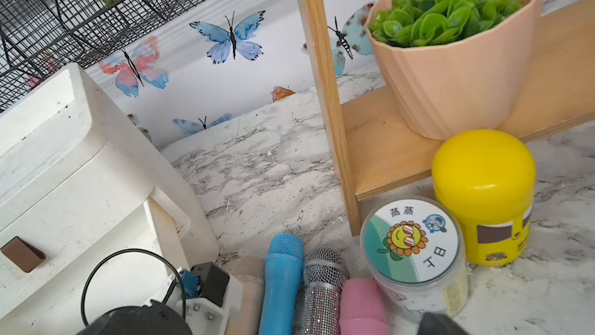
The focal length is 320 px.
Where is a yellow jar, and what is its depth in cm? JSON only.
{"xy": [483, 169], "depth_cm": 25.7}
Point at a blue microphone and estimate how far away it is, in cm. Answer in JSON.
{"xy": [286, 250], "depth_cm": 37.3}
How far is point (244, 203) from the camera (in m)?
0.528
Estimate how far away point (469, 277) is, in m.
0.318
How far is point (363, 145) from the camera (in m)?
0.388
